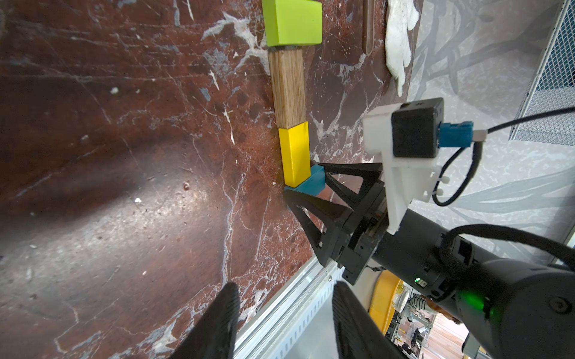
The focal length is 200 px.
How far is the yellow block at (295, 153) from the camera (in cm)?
20.4
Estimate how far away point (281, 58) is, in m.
0.16
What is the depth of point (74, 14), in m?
0.09
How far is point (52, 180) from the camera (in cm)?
9.6
